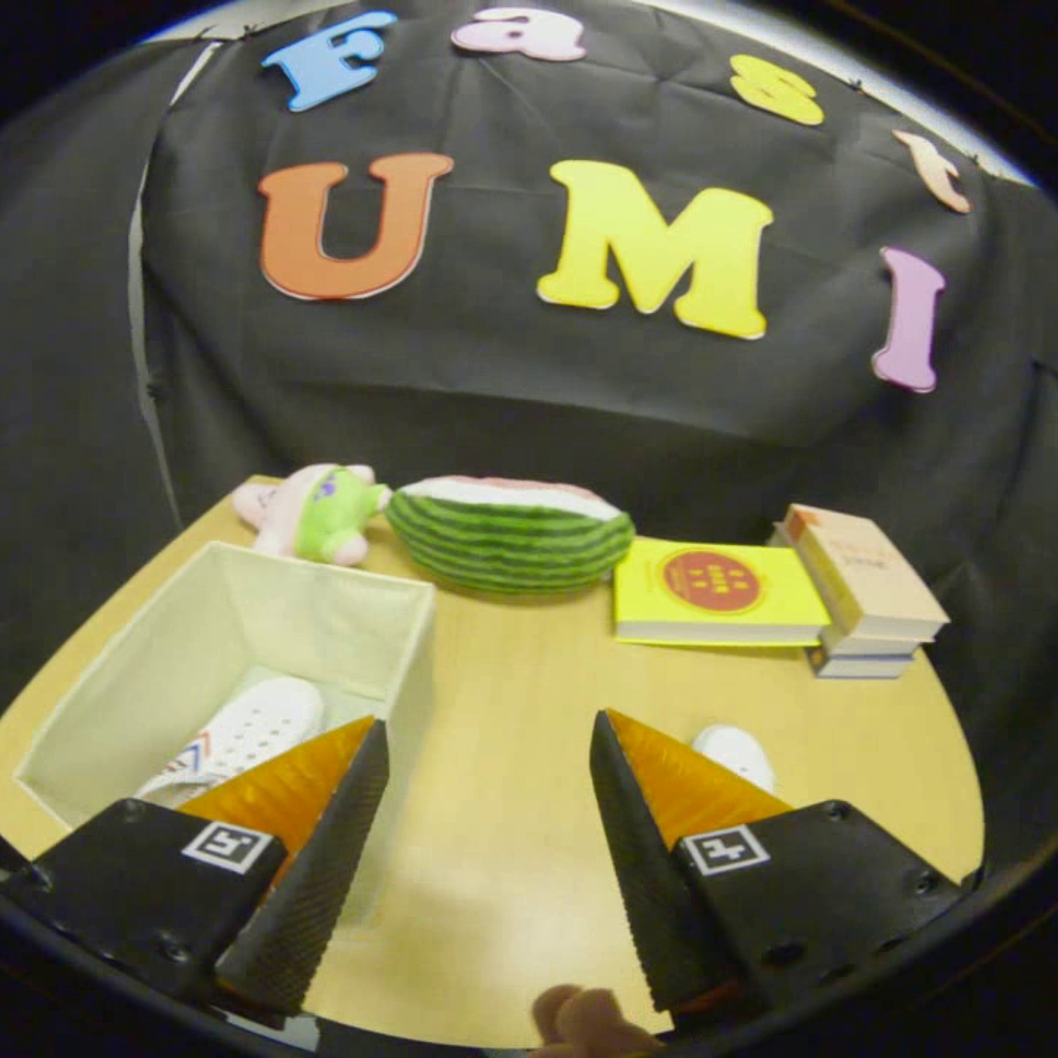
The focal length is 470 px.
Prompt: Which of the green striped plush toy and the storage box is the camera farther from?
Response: green striped plush toy

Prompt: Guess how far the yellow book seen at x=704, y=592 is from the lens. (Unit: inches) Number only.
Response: 21.1

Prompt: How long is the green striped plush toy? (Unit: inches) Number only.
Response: 11.0

